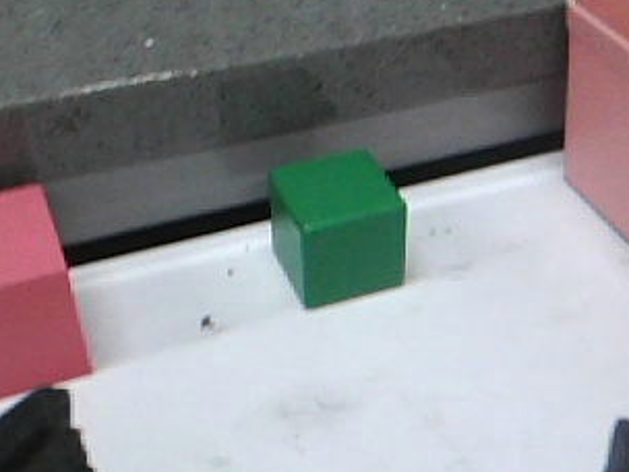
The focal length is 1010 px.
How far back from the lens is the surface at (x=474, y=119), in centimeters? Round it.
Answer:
Close to 51 centimeters.
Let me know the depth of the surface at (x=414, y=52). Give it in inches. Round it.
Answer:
Somewhere near 19 inches.
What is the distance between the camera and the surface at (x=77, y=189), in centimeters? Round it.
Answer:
Looks like 46 centimeters.
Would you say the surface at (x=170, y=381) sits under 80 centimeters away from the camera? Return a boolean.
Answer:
true
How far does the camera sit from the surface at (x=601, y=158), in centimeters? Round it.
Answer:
It's roughly 48 centimeters from the lens.
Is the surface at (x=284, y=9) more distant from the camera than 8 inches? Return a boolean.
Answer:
true
